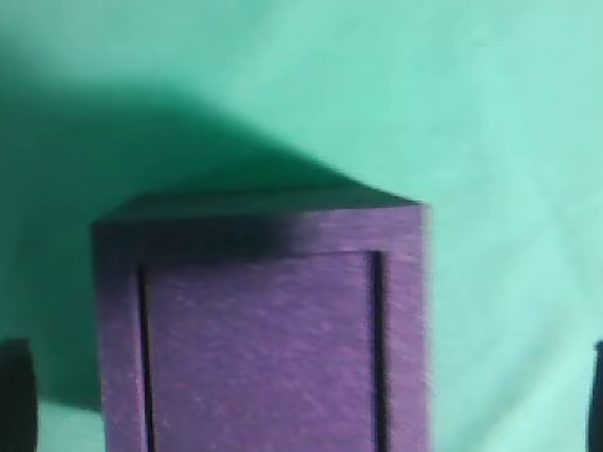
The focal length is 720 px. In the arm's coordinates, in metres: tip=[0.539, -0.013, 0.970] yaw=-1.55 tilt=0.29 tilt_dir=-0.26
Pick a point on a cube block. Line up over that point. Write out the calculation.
Cube block: pixel (259, 364)
Where the gripper would land: (283, 250)
Offset right in the image ≈ -0.006 m
Offset up in the image ≈ -0.029 m
Image right, in the arm's axes = (cos(yaw), sin(yaw)) = (cos(-1.55), sin(-1.55)) = (0.021, -1.000)
Image up, in the arm's axes = (-sin(yaw), cos(yaw)) = (1.000, 0.021)
Move = offset right * image right + offset up * image up = -0.006 * (0.021, -1.000) + (-0.029) * (1.000, 0.021) = (-0.029, 0.005) m
Target = tip + move = (0.539, -0.013) + (-0.029, 0.005) = (0.510, -0.008) m
Distance to move = sqrt((-0.029)^2 + 0.005^2) = 0.029 m
Already lined up (within 0.02 m)? 0.029 >= 0.02, so no
